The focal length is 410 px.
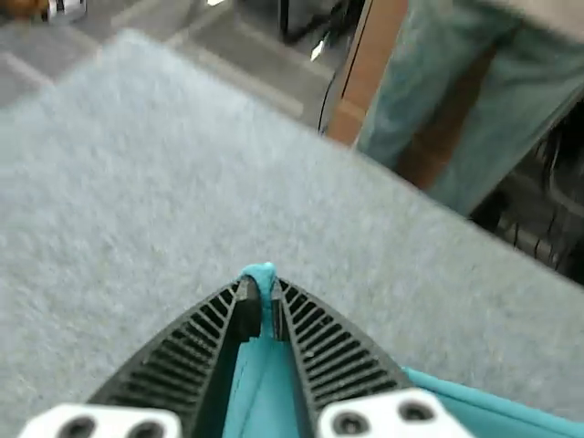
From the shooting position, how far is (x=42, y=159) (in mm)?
402

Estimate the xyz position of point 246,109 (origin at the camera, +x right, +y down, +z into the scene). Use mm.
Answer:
(-41, -120, 471)

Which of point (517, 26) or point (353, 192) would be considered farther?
point (517, 26)

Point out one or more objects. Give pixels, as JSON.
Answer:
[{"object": "teal shirt", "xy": [260, 366]}]

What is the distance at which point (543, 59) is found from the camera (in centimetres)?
72.4

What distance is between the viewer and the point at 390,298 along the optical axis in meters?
0.38

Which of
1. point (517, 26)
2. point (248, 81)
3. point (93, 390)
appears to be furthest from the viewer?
point (248, 81)

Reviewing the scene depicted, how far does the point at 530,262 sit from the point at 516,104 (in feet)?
1.68

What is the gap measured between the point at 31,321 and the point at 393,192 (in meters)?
0.35

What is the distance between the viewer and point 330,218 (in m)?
0.41

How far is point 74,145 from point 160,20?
1472 millimetres

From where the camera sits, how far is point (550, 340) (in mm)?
378

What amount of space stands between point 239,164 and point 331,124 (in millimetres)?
1036

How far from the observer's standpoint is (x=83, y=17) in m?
1.61

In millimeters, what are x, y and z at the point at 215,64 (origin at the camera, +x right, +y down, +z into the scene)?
(-257, -581, 1599)

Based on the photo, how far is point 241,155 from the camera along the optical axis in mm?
437

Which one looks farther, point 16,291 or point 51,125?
point 51,125

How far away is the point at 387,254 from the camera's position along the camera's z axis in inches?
15.77
